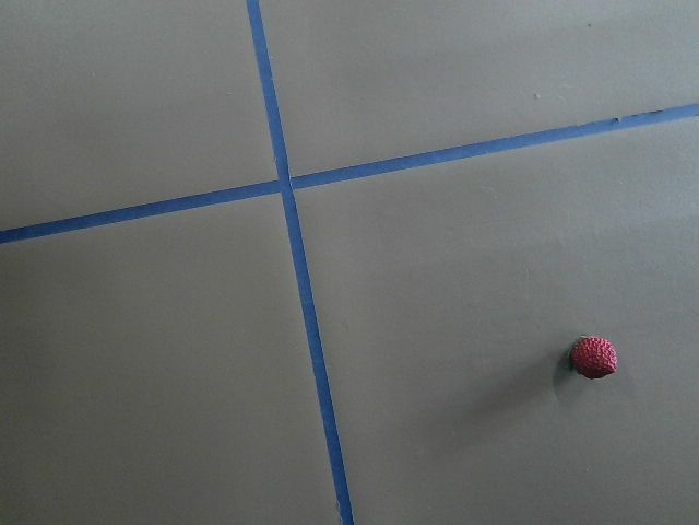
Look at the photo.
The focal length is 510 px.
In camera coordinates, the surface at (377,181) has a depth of 39.5cm.
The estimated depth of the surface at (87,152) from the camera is 39.6cm.
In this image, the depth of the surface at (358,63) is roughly 39.7cm.
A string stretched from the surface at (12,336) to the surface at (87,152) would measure 15.4cm.
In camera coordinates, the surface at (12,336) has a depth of 39.2cm.
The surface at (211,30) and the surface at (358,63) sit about 11.9cm from each other.
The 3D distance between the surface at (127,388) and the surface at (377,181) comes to 25.0cm.
